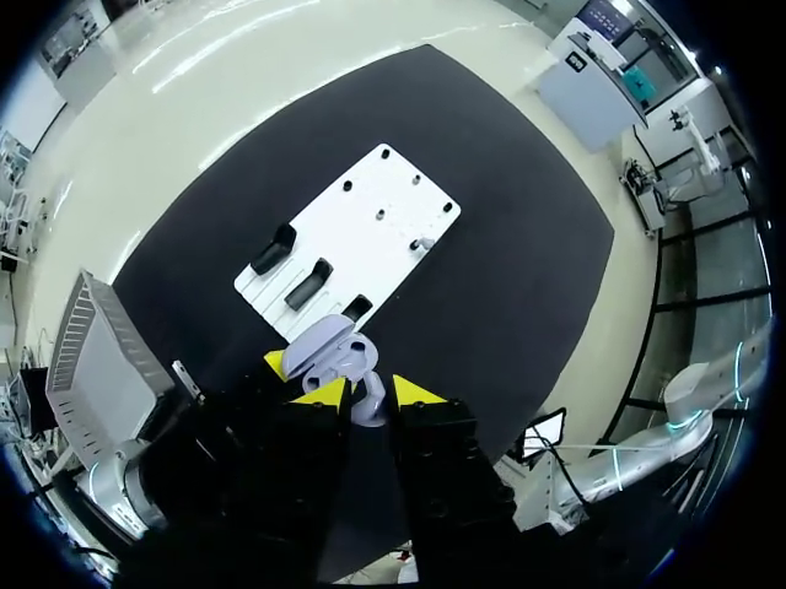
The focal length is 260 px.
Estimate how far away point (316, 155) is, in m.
0.342
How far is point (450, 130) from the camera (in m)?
0.387
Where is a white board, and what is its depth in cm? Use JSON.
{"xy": [342, 227], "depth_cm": 32.7}
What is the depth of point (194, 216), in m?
0.302
